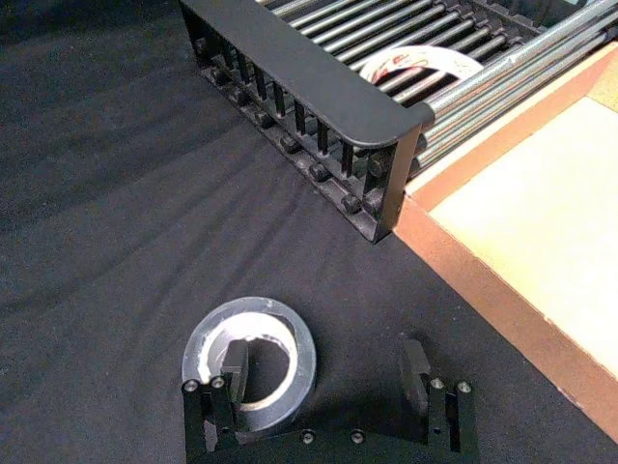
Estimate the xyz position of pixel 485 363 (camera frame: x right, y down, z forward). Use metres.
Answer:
(0.084, 0.061, 0.183)

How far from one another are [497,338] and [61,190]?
0.28 metres

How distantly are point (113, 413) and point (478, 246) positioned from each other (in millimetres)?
208

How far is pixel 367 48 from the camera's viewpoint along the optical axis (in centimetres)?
30.6

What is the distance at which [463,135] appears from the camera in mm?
205

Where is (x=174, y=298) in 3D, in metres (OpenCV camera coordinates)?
(-0.076, 0.033, 0.210)

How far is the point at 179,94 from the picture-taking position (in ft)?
1.00

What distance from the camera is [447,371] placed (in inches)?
7.15

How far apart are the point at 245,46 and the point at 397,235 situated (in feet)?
0.42

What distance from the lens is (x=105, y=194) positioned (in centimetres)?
25.2

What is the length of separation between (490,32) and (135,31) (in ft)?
1.04

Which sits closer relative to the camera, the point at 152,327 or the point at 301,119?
the point at 152,327

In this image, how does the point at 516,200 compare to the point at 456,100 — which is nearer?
the point at 456,100

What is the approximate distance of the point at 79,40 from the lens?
0.35 meters

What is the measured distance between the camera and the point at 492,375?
7.07 inches

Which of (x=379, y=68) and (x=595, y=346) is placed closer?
(x=595, y=346)

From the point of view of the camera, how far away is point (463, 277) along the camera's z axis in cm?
19.1

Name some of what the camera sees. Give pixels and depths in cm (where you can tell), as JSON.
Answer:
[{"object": "silver tape", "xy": [249, 360]}, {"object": "brown box", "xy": [541, 212], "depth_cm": 22.5}]
